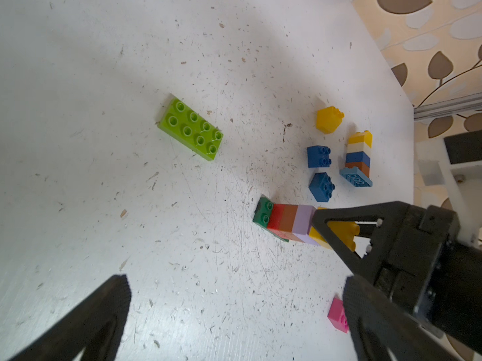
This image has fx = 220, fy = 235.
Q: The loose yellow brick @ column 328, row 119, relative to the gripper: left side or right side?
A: right
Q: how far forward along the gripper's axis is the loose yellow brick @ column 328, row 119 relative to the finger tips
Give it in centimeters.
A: approximately 29.3 centimeters
